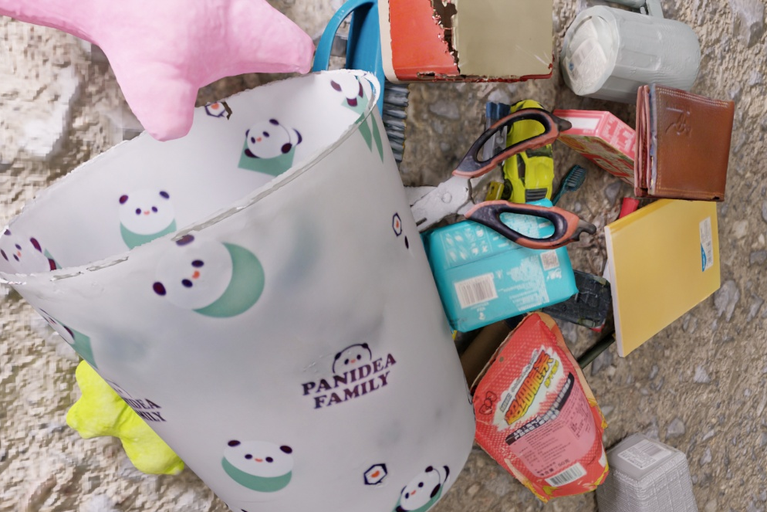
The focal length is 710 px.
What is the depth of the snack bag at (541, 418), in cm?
67.6
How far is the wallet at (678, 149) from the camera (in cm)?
65.7
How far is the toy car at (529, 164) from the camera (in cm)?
65.3
